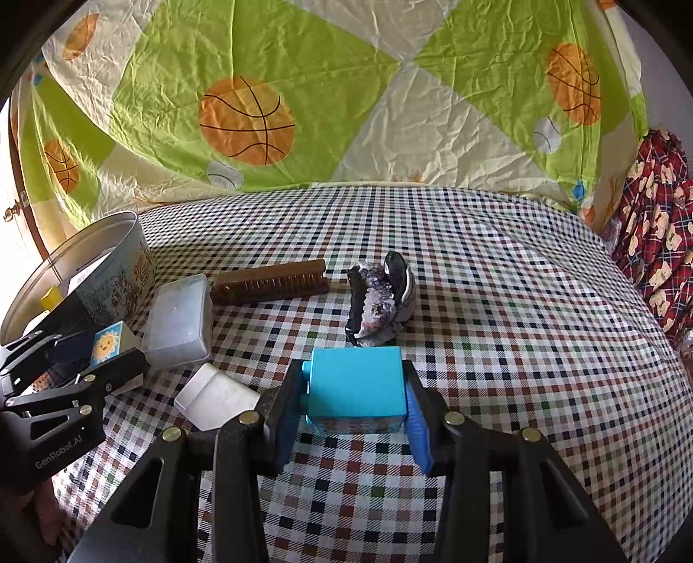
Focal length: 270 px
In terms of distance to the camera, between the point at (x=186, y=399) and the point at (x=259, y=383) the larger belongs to the point at (x=259, y=383).
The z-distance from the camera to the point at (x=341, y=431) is 10cm.
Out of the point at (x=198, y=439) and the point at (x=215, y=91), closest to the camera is the point at (x=198, y=439).
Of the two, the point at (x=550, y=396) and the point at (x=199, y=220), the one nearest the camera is the point at (x=550, y=396).
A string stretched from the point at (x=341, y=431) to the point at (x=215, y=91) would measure 45cm.
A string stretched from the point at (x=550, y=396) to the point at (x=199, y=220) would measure 47cm.
